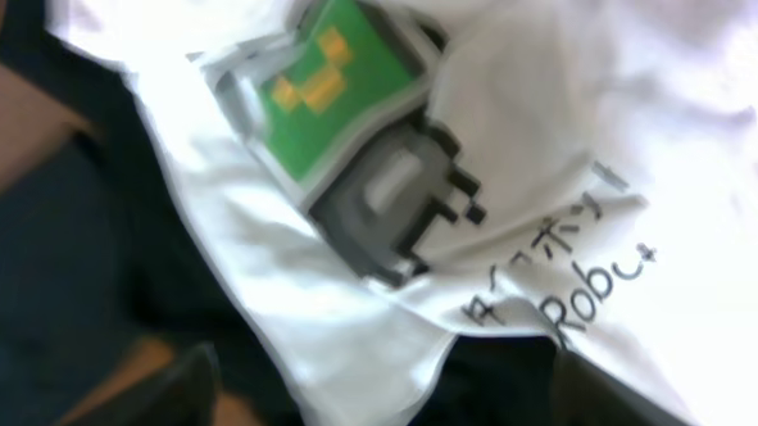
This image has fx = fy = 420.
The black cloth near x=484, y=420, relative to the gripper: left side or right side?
For the black cloth near x=484, y=420, it's right.
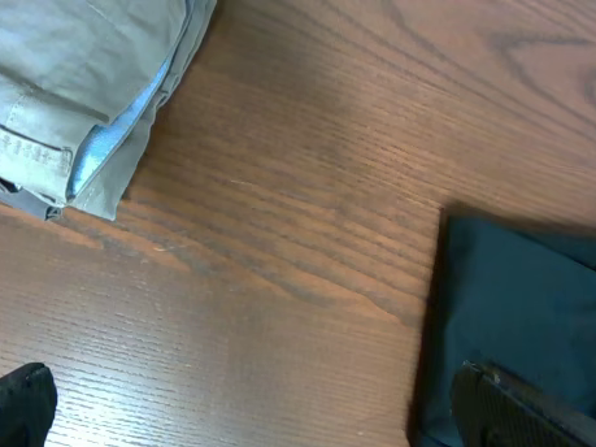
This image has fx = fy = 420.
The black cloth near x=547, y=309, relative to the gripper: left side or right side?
For the black cloth near x=547, y=309, it's right.
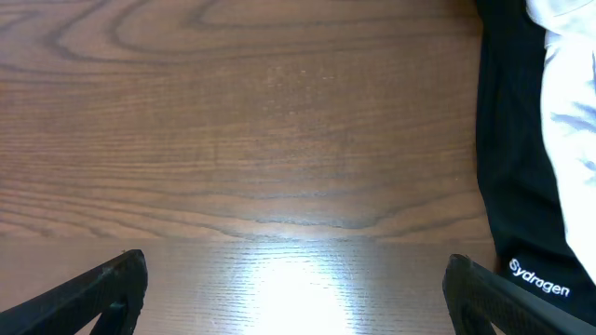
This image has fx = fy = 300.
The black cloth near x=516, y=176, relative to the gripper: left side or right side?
For the black cloth near x=516, y=176, it's right.
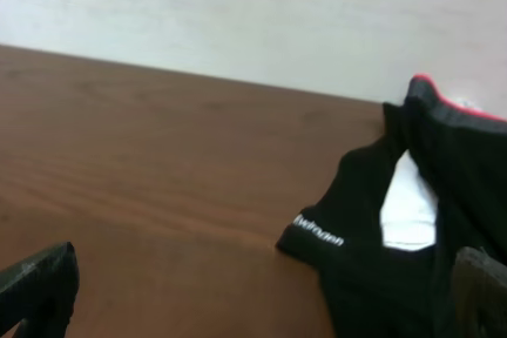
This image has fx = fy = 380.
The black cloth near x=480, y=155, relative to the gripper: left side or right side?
For the black cloth near x=480, y=155, it's right.
